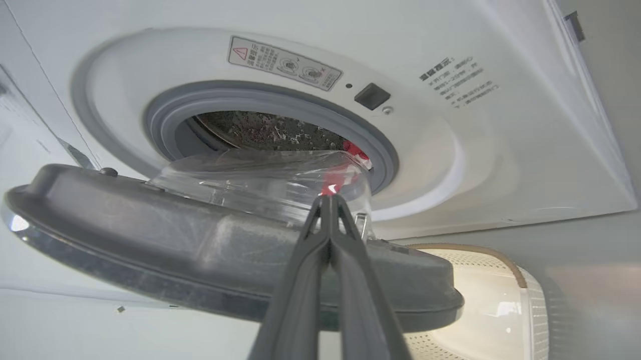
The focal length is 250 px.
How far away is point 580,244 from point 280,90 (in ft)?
1.646

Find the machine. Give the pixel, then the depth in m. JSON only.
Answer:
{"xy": [501, 150], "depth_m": 0.200}

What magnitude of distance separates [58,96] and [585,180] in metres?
0.517

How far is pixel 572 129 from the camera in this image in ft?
0.534

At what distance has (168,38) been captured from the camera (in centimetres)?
16.6

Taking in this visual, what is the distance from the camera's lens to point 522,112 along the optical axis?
15.8 centimetres

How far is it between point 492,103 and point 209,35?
19.2 cm

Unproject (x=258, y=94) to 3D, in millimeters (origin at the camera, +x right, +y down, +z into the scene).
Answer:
(-52, -87, 209)

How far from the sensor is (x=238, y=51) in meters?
0.173

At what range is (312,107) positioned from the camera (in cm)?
21.6

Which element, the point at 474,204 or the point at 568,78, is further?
the point at 474,204

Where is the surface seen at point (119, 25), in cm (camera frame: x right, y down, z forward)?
(-13.2, -11.3, 15.5)

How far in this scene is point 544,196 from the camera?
0.259m

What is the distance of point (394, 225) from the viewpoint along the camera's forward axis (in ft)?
1.494

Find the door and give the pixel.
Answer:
[150,240]

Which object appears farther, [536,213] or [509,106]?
[536,213]

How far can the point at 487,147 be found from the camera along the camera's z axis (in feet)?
0.655

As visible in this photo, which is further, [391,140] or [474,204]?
[474,204]

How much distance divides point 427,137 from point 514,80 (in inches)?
3.54
